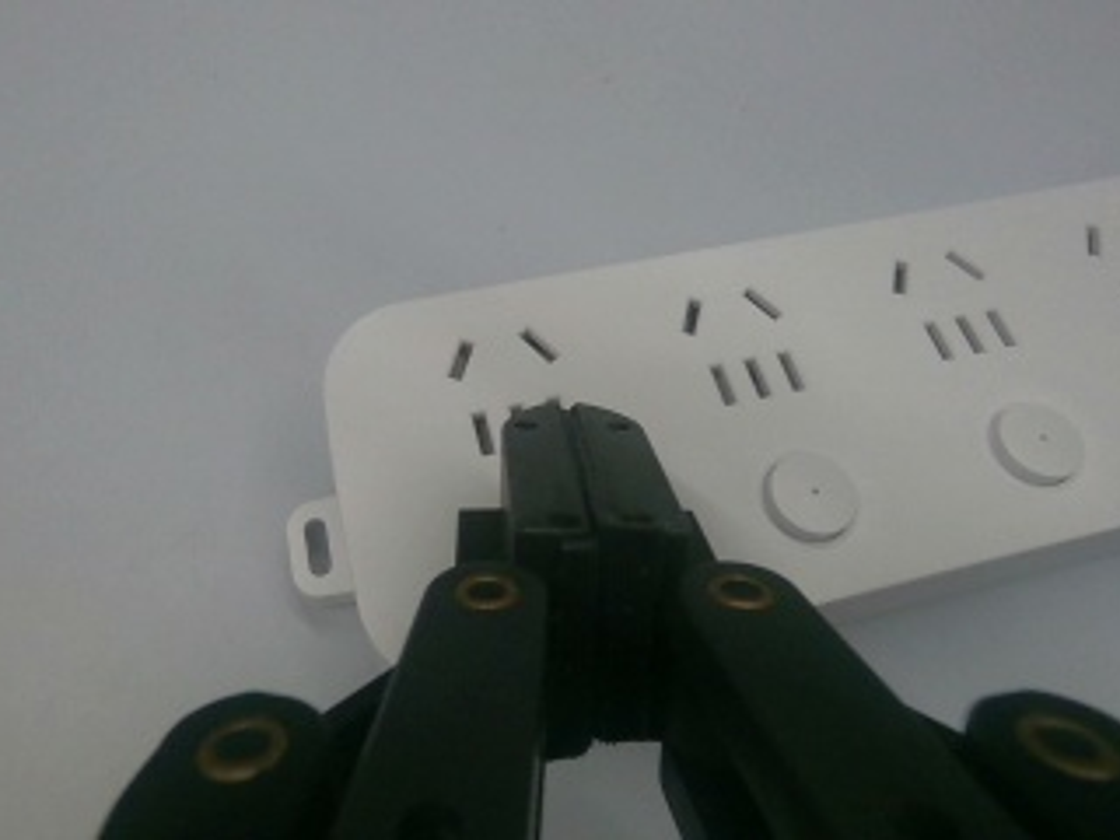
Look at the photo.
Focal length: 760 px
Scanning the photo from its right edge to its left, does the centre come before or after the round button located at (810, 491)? after
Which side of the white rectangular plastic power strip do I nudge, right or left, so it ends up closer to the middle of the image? right
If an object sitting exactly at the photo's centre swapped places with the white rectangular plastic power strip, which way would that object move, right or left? right
